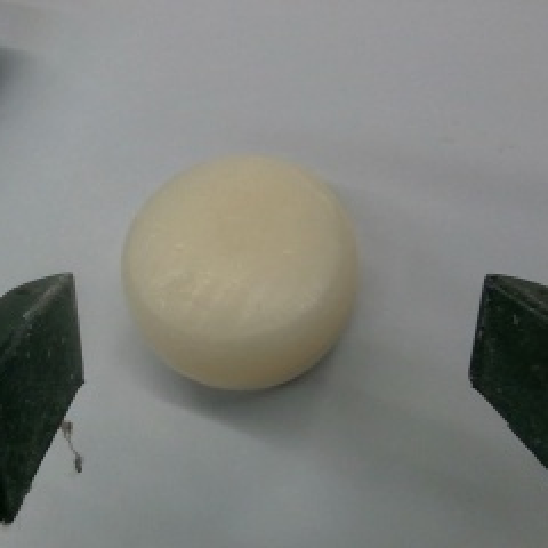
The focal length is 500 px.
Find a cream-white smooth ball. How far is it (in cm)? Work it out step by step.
Location: (243, 254)
Edge pixels: (124, 288), (357, 259)
Size in the image = √((357 − 124)² + (288 − 259)²) = 235 px
True size ≈ 6.4 cm
Distance from the camera = focal length × true size ÷ size in the image = 500 × 6.4 ÷ 235 = 13.6 cm
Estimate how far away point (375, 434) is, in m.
0.137
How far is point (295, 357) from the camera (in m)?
0.128
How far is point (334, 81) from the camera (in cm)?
19.8
